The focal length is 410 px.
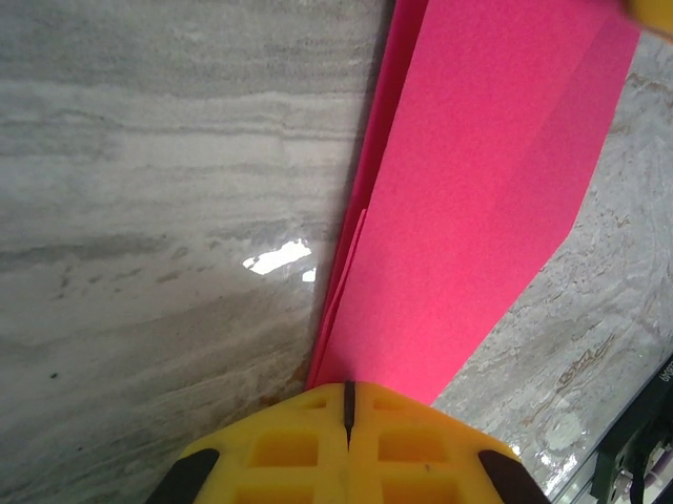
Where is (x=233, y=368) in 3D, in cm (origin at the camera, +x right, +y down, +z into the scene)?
(-1.9, 2.1, 7.4)

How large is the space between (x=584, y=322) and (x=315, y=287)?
143 millimetres

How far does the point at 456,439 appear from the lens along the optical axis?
6.6 cm

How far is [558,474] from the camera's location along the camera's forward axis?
8.50 inches

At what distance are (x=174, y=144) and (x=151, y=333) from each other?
1.14 inches

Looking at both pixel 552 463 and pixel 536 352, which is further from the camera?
pixel 552 463

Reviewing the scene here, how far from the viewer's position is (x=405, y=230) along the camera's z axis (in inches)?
3.43

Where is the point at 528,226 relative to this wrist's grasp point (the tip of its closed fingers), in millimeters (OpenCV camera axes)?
(52, -43, 25)

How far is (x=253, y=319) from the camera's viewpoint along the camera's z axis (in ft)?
0.243

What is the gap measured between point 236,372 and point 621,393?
0.260 meters

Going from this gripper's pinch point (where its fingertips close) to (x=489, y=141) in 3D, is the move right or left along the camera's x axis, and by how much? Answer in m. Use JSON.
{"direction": "right", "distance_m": 0.033}

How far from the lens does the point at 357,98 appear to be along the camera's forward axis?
7.3cm

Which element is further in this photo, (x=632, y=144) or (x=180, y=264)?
(x=632, y=144)

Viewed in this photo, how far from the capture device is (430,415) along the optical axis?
7.3 centimetres

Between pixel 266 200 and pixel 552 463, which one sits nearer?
pixel 266 200

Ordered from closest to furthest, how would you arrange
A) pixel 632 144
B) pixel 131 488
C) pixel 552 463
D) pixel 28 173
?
pixel 28 173
pixel 131 488
pixel 632 144
pixel 552 463

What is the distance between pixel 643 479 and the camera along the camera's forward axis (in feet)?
0.910

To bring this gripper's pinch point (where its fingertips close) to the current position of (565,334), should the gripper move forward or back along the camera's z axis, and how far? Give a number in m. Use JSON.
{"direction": "forward", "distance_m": 0.070}

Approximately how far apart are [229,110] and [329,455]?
0.175ft

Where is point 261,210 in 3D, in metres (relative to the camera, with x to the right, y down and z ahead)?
(-0.013, -0.007, 0.068)

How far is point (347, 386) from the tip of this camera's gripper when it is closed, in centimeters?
1.0

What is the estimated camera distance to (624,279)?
18.7 cm

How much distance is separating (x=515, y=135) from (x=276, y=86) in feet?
0.213

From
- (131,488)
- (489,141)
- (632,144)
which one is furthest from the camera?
(632,144)

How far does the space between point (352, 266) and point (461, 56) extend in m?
0.047

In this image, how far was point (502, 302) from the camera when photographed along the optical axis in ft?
0.400

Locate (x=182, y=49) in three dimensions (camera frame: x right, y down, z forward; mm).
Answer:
(-21, -27, 55)
